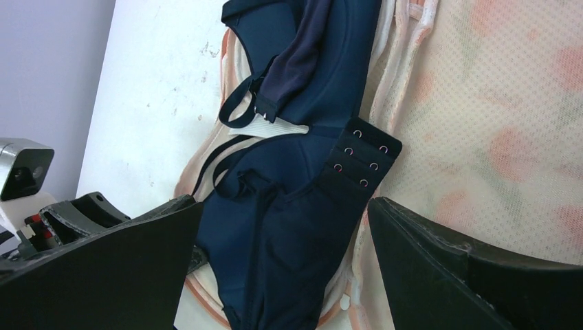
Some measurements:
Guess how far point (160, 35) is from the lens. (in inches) 17.5in.
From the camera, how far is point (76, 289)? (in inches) 2.5in.
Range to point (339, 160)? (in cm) 19.8cm.
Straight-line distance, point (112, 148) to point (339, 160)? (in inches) 17.9in.
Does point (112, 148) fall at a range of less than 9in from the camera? Nope.
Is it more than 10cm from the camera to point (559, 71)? Yep.
